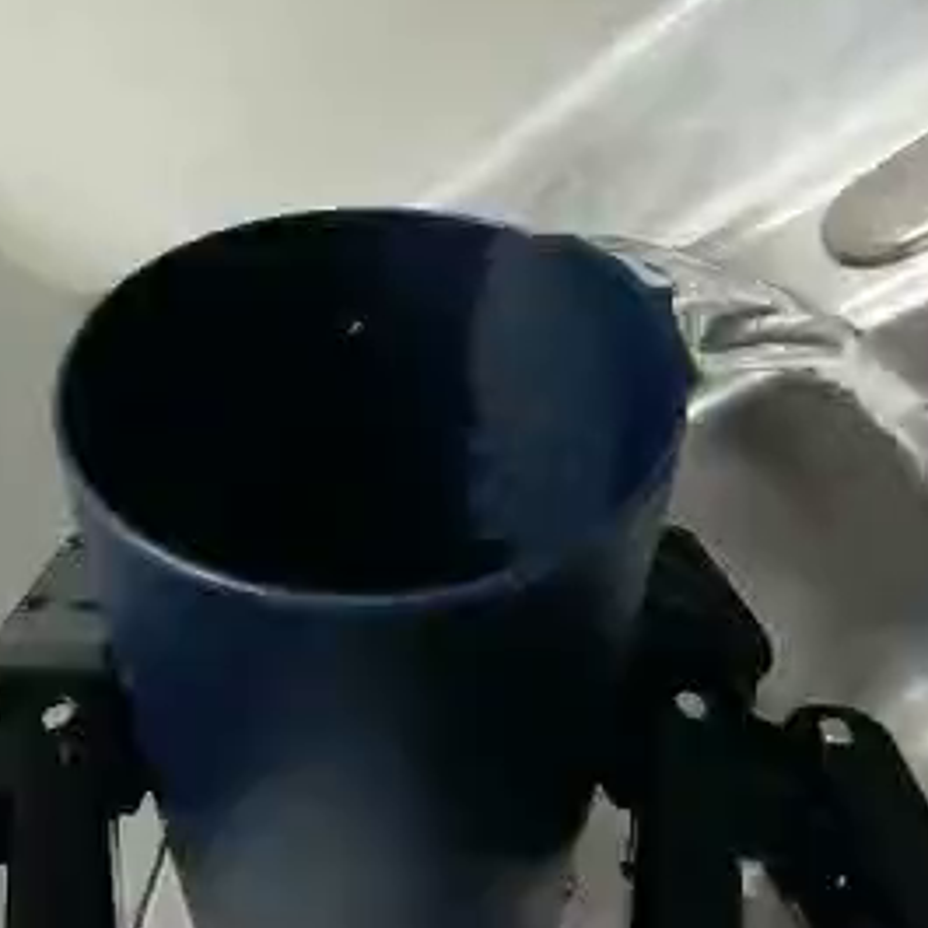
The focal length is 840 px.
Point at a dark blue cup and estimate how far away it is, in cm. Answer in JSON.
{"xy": [372, 439], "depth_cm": 16.5}
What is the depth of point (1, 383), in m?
0.448
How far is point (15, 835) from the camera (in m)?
0.105
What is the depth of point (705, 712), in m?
0.121
